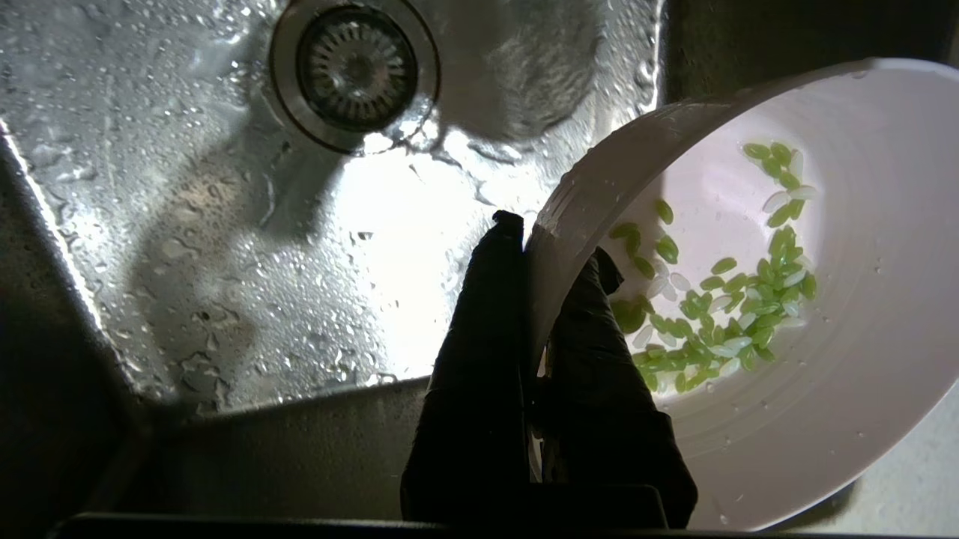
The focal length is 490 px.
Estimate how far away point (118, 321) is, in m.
0.40
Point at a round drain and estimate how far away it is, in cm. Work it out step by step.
Pixel: (351, 51)
Edges: (273, 77), (437, 77)
Apparent span = 437 − 273 = 164 px
Actual span ≈ 12.0 cm
Distance from the camera = focal length × actual span / apparent span = 490 × 12.0 / 164 = 35.9 cm
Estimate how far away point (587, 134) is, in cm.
40.5
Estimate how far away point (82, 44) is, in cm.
32.4
